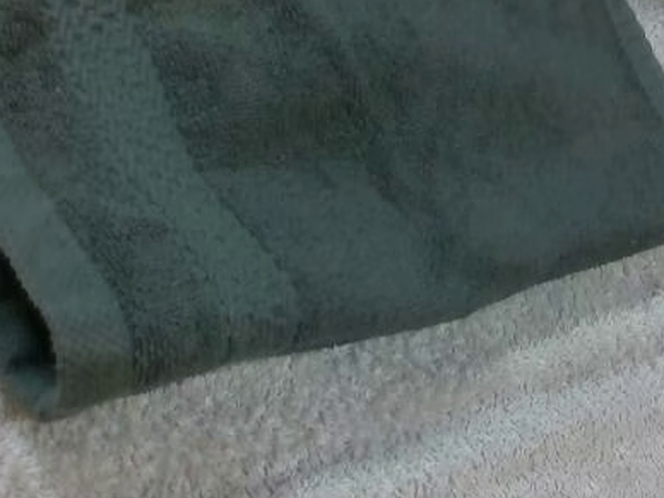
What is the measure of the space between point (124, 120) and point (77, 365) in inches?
3.18

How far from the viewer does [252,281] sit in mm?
328

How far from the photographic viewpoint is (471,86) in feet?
1.286

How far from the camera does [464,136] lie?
0.383m

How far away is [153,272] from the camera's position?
0.307 metres

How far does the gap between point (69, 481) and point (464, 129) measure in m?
0.188

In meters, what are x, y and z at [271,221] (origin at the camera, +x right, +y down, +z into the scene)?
(-0.019, -0.009, 0.338)

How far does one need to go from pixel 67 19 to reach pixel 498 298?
0.169 metres

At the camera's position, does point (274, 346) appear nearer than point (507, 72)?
Yes

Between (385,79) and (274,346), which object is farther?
(385,79)

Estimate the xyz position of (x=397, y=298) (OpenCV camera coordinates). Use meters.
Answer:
(0.022, 0.017, 0.351)

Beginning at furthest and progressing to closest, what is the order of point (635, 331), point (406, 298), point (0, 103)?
point (635, 331) → point (406, 298) → point (0, 103)

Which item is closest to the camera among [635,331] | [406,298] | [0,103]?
[0,103]

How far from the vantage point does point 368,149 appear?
1.190 ft

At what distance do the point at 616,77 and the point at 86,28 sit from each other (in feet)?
0.695

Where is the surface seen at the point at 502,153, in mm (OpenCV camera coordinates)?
(64, -36, 390)

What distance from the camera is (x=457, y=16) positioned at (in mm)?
398

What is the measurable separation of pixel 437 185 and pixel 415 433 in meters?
0.090

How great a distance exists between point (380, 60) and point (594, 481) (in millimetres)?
171

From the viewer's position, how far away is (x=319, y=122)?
35.7 cm

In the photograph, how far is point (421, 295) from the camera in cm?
35.6

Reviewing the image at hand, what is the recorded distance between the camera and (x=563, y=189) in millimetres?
398
